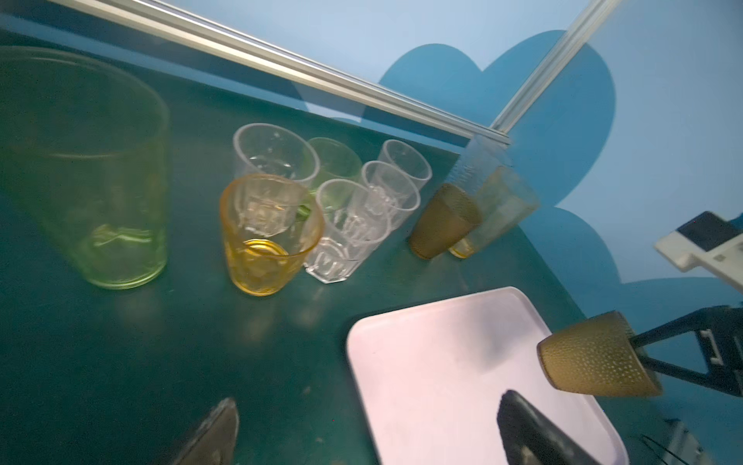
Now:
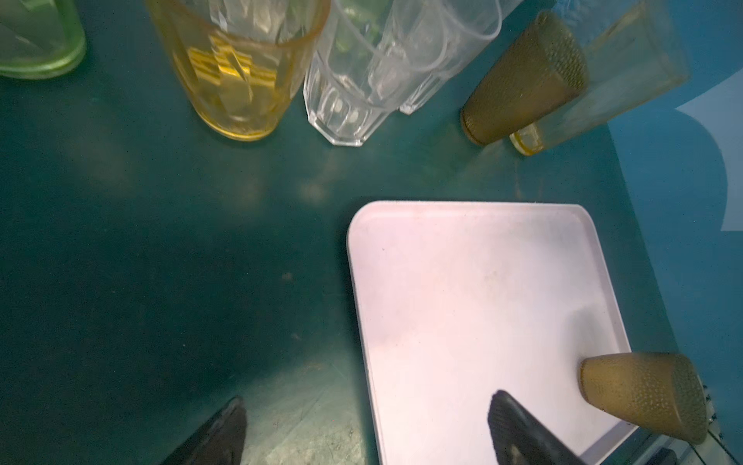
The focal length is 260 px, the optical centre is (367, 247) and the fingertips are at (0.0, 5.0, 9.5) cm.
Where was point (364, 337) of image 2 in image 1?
[371, 428]
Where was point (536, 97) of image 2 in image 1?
[453, 230]
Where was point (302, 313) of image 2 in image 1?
[321, 417]
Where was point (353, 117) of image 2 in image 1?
[338, 266]
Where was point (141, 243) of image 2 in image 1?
[202, 384]
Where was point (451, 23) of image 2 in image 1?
[391, 208]
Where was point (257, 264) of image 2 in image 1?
[283, 384]
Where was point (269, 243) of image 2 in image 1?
[290, 366]
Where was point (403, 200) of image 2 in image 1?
[382, 313]
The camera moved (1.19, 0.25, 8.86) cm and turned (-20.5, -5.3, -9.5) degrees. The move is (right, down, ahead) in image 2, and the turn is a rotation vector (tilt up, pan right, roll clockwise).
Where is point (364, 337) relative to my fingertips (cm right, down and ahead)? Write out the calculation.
In image 1: (371, 428)
Lens distortion: small, but non-square pixels can throw off triangulation
Depth by eye ≈ 19.0 cm
Right of the camera ≈ -0.2 cm
Down from the camera ≈ 6.1 cm
Offset = (right, down, depth) − fingertips = (-0.2, 6.1, 19.0) − (0.0, 5.0, 9.5) = (-0.2, 1.1, 9.5) cm
Is that point where the fingertips would close? no
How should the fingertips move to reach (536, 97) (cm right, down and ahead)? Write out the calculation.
In image 1: (453, 230)
Lens distortion: small, but non-square pixels can throw off triangulation
Depth by eye ≈ 22.8 cm
Right of the camera ≈ 14.9 cm
Down from the camera ≈ -12.3 cm
Offset = (right, down, depth) − fingertips = (14.9, -12.3, 22.8) − (0.0, 5.0, 9.5) = (14.9, -17.3, 13.3) cm
Is that point where the fingertips would close? no
